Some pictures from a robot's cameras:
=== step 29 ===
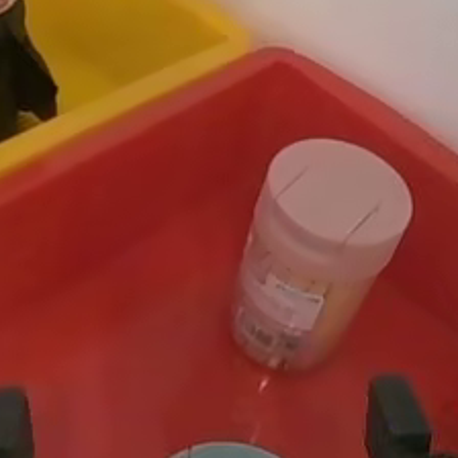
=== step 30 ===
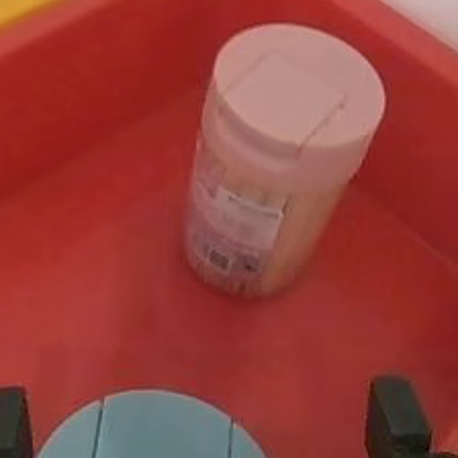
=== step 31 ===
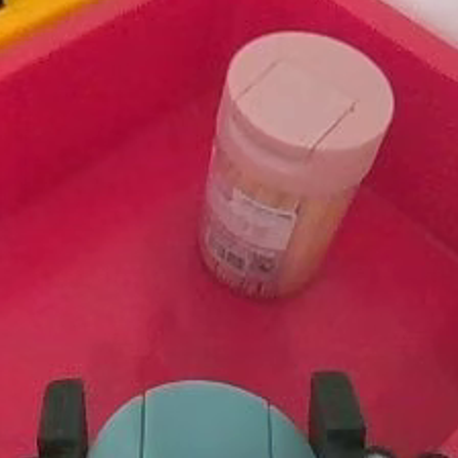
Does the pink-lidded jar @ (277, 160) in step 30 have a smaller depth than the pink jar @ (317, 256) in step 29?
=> yes
